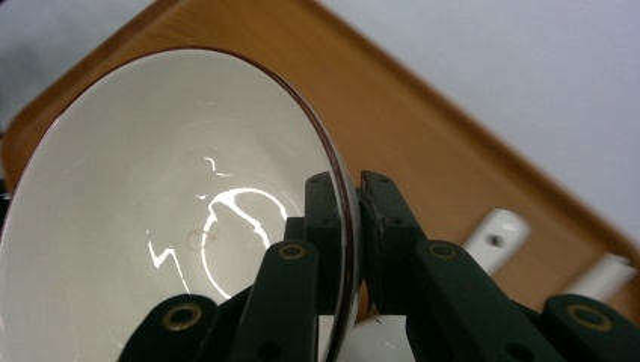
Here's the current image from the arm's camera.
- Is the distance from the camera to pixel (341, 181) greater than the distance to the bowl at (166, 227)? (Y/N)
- N.
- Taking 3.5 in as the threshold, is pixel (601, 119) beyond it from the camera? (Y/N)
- Y.
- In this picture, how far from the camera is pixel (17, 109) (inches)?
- 11.5 in.
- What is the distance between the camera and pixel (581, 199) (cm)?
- 16.1 cm.
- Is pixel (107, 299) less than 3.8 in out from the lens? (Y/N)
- N.
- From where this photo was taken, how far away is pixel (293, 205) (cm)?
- 13.3 cm.
